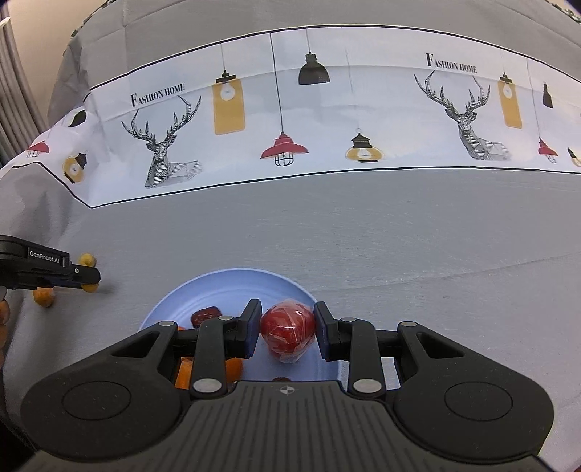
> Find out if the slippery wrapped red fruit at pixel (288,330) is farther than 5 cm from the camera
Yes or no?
Yes
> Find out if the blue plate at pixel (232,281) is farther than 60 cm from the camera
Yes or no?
No
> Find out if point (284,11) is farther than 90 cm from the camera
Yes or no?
No
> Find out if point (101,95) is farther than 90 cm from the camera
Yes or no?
No
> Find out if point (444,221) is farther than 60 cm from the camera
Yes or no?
No
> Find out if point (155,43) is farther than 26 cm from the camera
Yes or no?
Yes
